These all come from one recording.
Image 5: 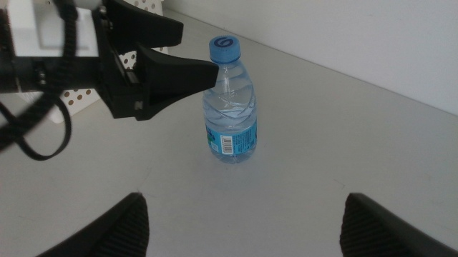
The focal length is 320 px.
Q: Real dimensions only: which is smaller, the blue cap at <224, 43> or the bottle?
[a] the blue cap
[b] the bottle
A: a
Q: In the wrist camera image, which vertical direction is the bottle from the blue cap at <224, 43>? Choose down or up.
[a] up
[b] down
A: b
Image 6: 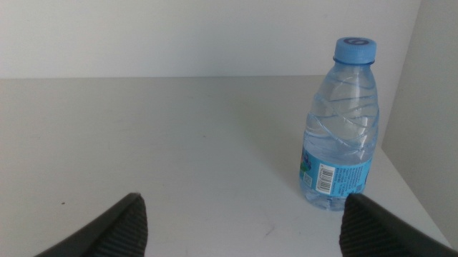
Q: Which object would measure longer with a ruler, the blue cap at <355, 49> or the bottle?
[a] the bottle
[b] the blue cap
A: a
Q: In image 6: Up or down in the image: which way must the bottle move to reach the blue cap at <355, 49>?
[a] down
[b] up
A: b
